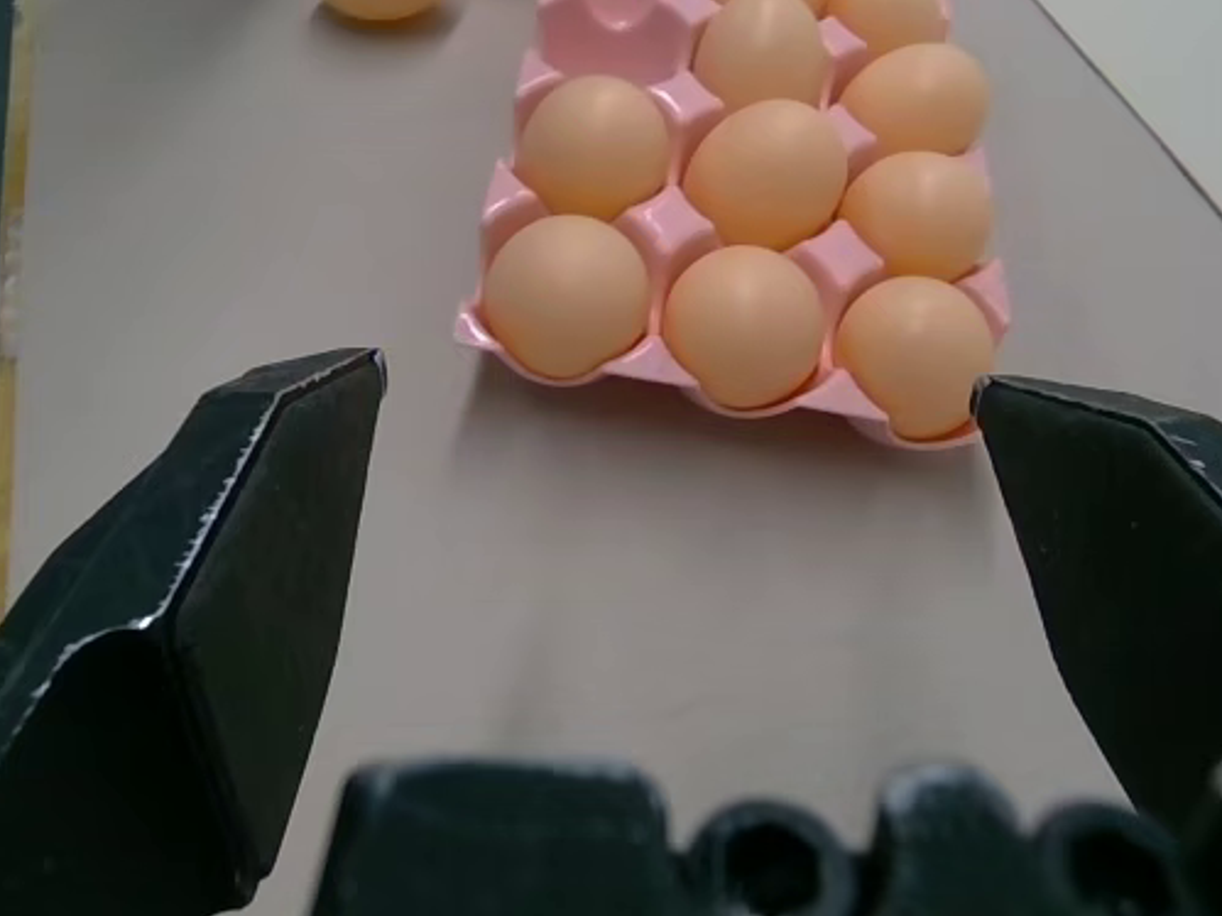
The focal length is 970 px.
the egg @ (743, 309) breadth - 1.4 inches
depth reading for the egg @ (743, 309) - 8.7 inches
